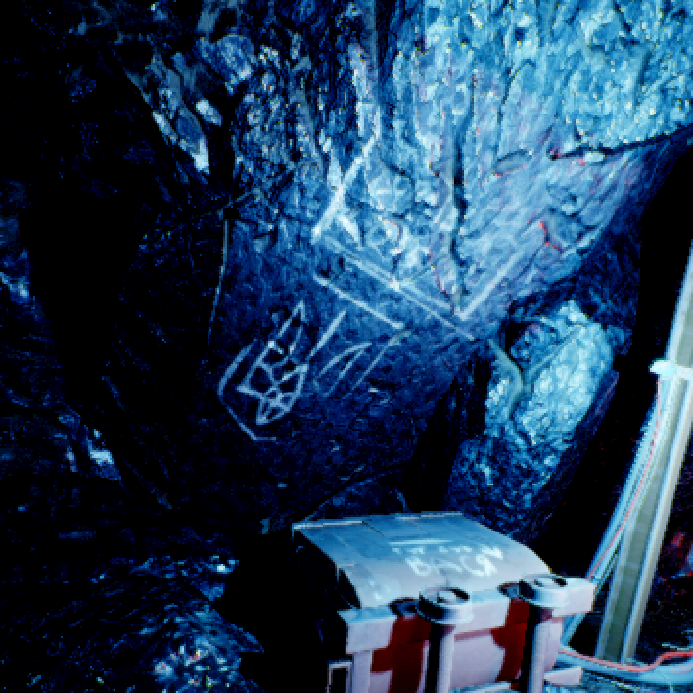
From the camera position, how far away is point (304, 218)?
3.60 meters

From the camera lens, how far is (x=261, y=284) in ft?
12.2

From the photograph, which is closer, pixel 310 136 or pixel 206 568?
pixel 310 136

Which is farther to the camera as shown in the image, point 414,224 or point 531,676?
point 414,224

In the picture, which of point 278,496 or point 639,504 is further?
point 278,496

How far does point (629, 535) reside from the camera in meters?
3.90

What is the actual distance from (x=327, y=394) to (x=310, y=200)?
4.27 feet

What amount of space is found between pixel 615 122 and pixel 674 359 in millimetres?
1428

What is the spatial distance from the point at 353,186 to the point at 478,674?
2.79m

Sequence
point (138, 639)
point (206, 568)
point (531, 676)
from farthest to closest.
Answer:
point (206, 568), point (531, 676), point (138, 639)

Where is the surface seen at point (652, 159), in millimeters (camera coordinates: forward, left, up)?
(4071, -1842, 1076)

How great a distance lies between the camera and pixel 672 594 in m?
5.68

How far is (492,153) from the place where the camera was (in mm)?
3750

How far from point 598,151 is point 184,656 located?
3589mm

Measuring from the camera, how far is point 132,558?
12.0ft

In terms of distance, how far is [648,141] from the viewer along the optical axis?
12.7ft

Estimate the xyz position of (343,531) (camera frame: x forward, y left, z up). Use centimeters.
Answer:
(390, 2, -121)

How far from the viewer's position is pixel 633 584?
382 cm

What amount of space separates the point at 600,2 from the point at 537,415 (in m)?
2.32

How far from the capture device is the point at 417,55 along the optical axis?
3351mm

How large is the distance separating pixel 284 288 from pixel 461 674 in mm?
2410

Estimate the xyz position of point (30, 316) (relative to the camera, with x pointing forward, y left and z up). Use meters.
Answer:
(4.11, 2.05, 0.16)

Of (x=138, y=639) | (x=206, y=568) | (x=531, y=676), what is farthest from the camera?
(x=206, y=568)
